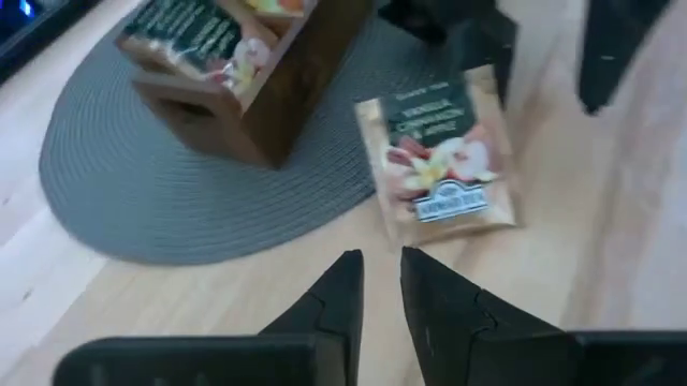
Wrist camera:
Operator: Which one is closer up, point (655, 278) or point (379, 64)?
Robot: Point (655, 278)
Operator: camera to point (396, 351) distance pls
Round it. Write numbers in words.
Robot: Fifteen centimetres
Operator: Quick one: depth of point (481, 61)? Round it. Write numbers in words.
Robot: Seventeen centimetres
